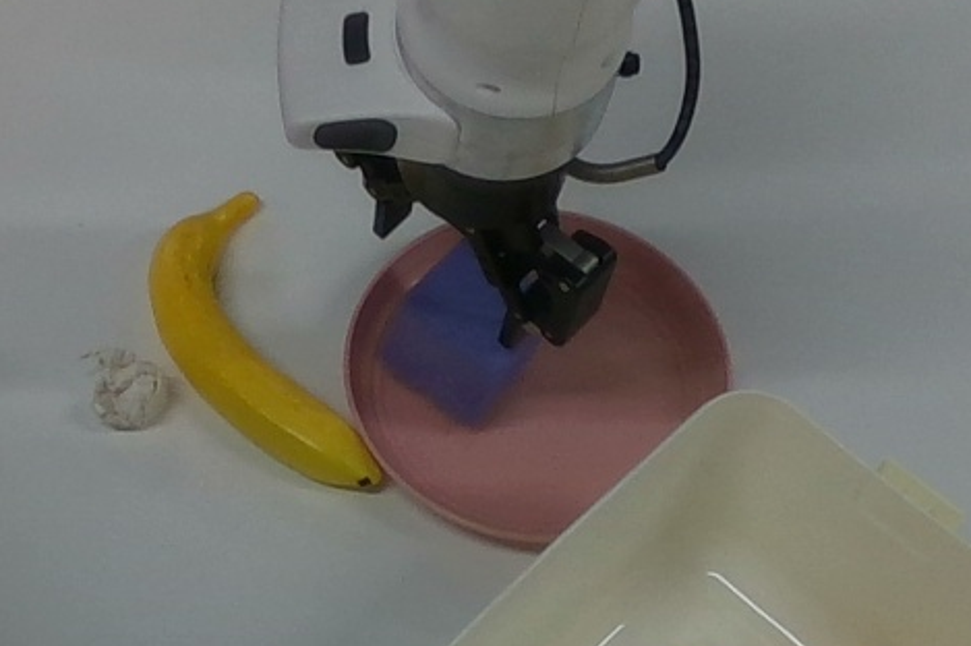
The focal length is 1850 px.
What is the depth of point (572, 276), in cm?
78.9
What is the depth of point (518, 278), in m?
0.83
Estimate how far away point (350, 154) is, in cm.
85.2
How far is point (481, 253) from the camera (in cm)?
81.8
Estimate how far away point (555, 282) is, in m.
0.80
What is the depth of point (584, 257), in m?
0.79
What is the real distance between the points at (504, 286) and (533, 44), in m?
0.20
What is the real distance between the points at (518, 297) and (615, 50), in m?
0.18
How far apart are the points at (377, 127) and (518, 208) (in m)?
0.09
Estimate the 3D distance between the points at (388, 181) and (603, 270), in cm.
11.0
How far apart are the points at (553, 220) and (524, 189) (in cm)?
5.4
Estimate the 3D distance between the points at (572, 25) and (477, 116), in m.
0.07
